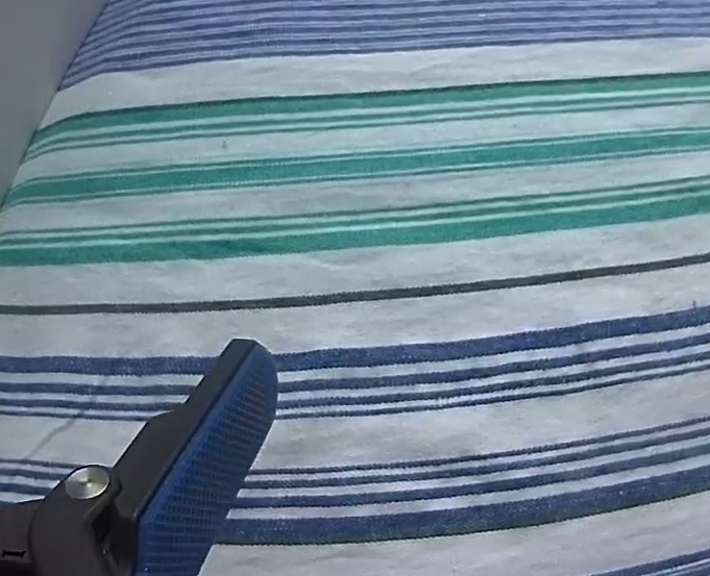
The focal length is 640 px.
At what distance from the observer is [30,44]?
170 mm

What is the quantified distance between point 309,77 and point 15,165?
0.10 meters

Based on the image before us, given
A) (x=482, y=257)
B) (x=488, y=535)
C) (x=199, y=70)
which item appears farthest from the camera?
(x=199, y=70)

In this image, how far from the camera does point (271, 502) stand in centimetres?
14.0

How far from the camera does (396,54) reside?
0.18m

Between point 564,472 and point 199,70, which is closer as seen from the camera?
point 564,472

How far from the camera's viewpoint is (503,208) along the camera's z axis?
155 mm

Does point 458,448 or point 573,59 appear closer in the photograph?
point 458,448

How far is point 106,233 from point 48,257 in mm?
20

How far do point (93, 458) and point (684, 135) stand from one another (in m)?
0.18

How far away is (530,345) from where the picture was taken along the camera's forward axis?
0.14 metres

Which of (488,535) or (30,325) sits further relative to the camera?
(30,325)

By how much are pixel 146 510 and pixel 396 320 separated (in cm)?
8.4

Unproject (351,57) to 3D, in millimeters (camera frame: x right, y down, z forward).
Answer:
(-2, -65, 177)

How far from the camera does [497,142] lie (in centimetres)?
16.1

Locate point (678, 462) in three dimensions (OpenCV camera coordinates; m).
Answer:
(0.070, 0.042, 0.129)

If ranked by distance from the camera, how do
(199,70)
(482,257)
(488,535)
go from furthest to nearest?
(199,70) > (482,257) > (488,535)

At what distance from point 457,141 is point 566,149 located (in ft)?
0.10

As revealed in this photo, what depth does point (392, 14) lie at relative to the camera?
0.18 meters

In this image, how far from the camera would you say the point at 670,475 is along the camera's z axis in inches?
5.06

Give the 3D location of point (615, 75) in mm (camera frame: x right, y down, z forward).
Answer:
(73, -60, 164)

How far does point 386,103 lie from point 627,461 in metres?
0.11

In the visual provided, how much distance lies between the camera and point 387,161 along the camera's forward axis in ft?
0.54
